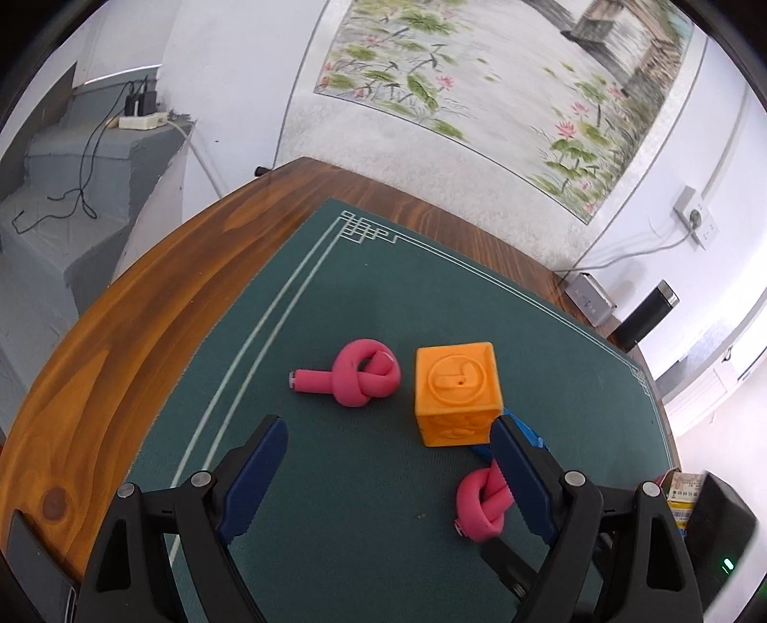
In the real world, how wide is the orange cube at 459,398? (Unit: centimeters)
I'd estimate 5.3 cm.
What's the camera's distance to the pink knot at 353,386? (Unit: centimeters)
The depth is 18.8 cm.
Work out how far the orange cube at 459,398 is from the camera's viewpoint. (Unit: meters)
Its depth is about 0.172 m.
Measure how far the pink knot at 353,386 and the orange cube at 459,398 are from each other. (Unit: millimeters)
Around 68 mm, point to point.
